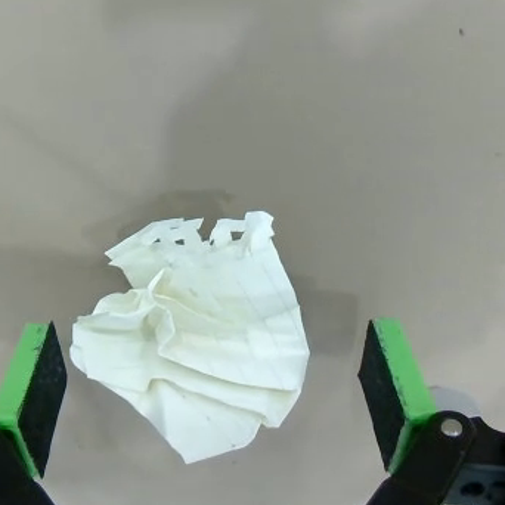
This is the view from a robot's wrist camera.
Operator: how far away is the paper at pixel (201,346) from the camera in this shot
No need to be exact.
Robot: About 13 centimeters.
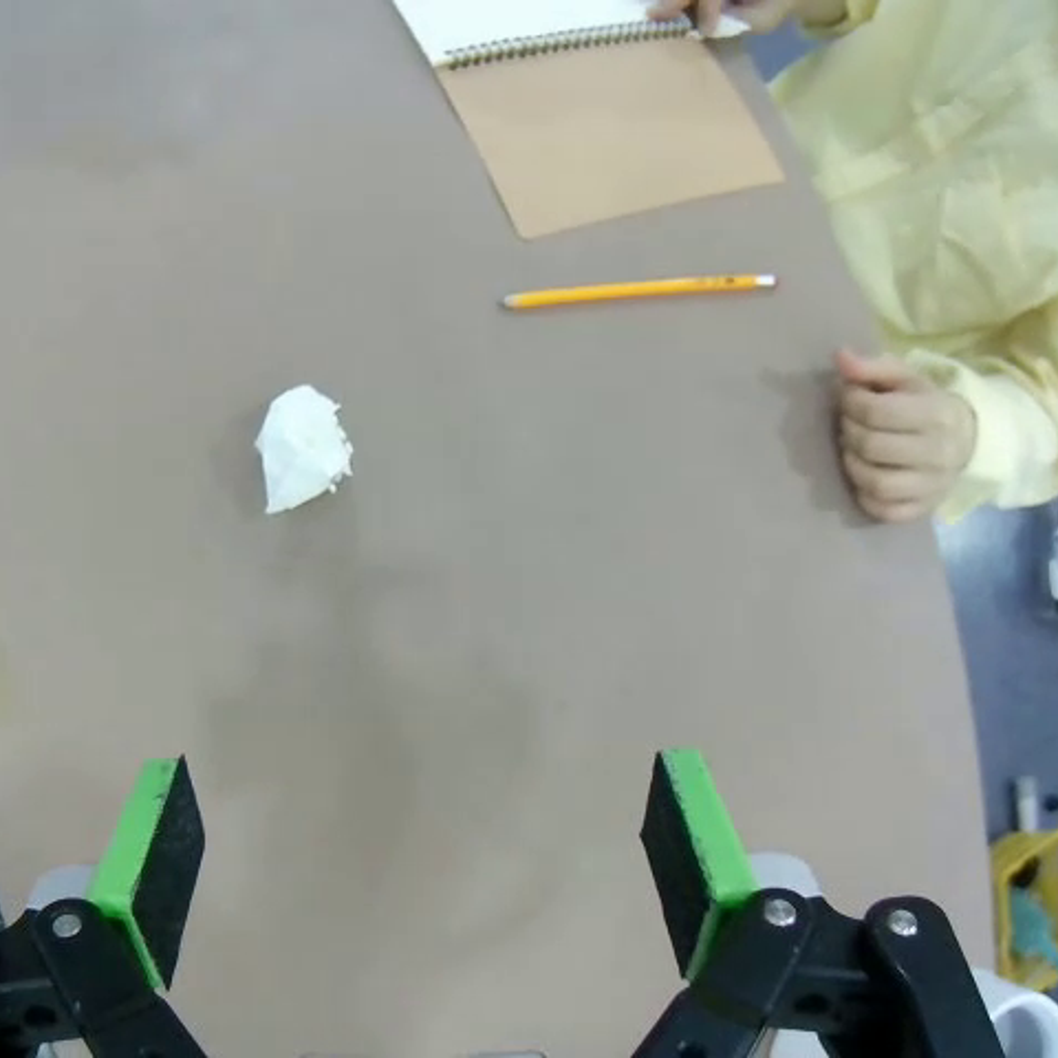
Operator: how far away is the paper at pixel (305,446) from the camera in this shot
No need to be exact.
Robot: About 37 centimeters.
